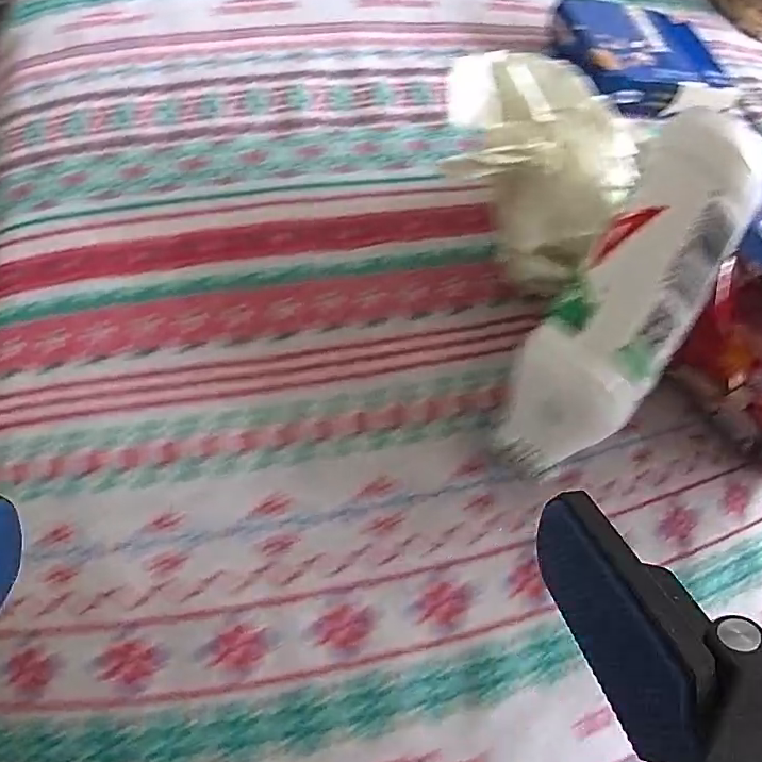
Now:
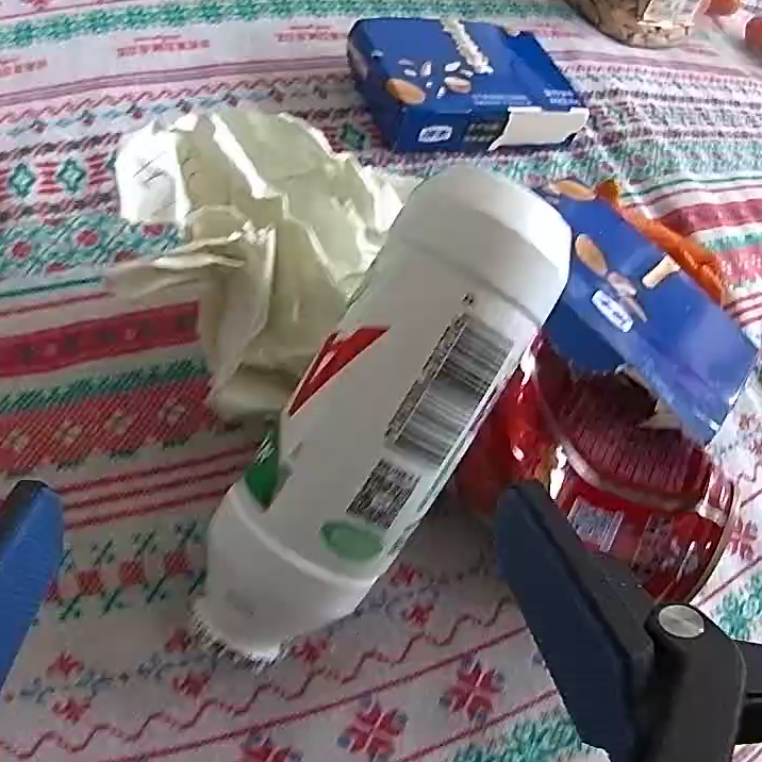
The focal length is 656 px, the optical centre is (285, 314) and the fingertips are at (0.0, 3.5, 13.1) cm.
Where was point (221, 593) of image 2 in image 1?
[533, 406]
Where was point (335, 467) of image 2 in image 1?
[625, 305]
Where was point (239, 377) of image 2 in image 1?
[532, 251]
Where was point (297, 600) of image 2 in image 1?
[596, 407]
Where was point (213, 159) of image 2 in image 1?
[507, 87]
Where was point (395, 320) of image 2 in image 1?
[672, 201]
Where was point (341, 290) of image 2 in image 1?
[601, 195]
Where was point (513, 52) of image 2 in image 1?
[675, 37]
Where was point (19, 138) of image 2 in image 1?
[286, 64]
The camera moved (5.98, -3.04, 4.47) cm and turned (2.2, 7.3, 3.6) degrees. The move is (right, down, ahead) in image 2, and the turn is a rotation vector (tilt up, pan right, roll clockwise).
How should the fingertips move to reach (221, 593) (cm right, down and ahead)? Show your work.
Same point in image 1: (533, 406)
Lens distortion: too large to triangulate
Estimated depth ≈ 12.8 cm
Right of the camera ≈ -1.3 cm
Down from the camera ≈ 5.8 cm
From the fingertips = (right, down, depth) - fingertips = (-1.3, 5.8, 12.8) - (0.0, 3.5, 13.1) = (-1.3, 2.3, -0.3) cm
Between the fingers? no
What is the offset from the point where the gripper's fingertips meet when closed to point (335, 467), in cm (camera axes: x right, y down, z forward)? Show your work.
Same point in image 1: (625, 305)
Lens distortion: too large to triangulate
Estimated depth ≈ 11.7 cm
Right of the camera = (x - centre x) × depth / focal length = (335 - 285) × 11.7 / 656 = 0.9 cm
Down from the camera = (y - centre y) × depth / focal length = (467 - 314) × 11.7 / 656 = 2.7 cm
From the fingertips = (right, down, depth) - fingertips = (0.9, 2.7, 11.7) - (0.0, 3.5, 13.1) = (0.9, -0.8, -1.4) cm
Between the fingers? maybe
